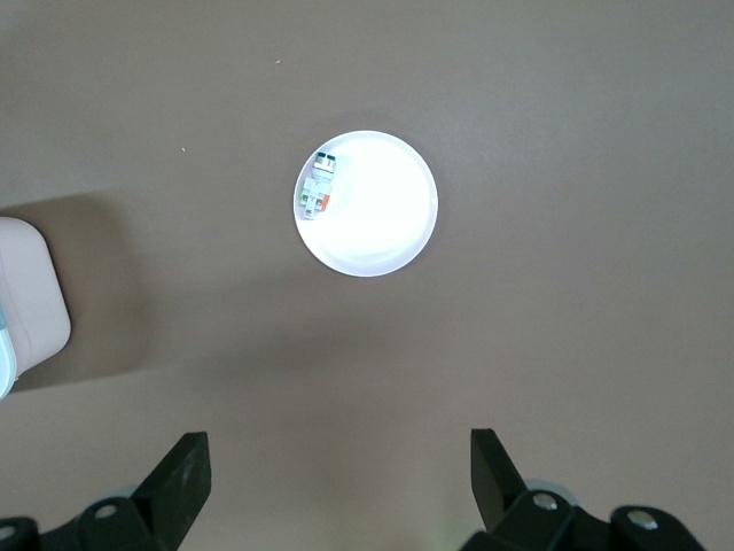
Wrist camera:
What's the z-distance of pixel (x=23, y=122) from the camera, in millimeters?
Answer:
Its depth is about 583 millimeters.
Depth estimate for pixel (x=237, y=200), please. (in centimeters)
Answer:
58.9 centimeters from the camera.
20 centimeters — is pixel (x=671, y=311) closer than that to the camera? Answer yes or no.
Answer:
No.
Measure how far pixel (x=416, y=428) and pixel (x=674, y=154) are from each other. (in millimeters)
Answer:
Around 496 millimeters, point to point.
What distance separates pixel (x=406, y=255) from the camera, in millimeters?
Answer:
Close to 581 millimeters.
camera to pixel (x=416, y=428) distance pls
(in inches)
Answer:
Around 25.0 inches.
